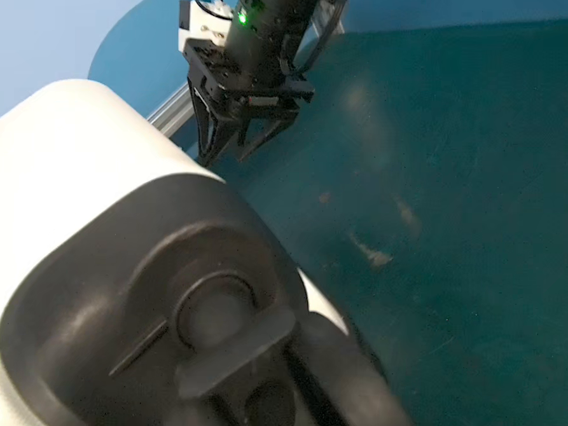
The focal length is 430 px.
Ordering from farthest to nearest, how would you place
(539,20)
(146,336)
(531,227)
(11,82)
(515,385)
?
(11,82) > (539,20) > (531,227) > (515,385) > (146,336)

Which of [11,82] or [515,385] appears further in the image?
[11,82]

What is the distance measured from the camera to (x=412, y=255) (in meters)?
0.323

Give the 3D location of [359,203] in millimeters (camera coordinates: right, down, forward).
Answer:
(70, -8, 383)

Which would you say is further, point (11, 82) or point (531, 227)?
point (11, 82)

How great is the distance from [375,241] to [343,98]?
215mm

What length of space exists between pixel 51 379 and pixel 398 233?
28.2cm

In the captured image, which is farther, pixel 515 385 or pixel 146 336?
pixel 515 385

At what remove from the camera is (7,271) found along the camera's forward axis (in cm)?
14.9

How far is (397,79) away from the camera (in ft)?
1.559

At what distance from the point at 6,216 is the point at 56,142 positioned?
4.7cm

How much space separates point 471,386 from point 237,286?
0.653 feet

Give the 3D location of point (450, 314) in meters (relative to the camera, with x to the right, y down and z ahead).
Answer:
(0.112, 0.063, 0.281)

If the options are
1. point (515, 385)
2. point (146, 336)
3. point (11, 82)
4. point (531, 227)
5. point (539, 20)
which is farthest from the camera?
point (11, 82)

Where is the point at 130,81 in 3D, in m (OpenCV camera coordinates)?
(-0.201, -0.163, 0.573)

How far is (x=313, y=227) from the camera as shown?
393 mm

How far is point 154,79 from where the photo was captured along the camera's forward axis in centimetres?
59.0

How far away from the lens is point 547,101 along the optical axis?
350mm

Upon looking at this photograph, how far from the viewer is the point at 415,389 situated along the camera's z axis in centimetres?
26.5

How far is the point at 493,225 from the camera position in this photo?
0.304 metres

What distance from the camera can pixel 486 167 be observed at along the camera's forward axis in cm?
33.9

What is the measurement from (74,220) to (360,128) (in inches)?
13.73

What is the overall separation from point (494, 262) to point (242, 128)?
0.713 feet
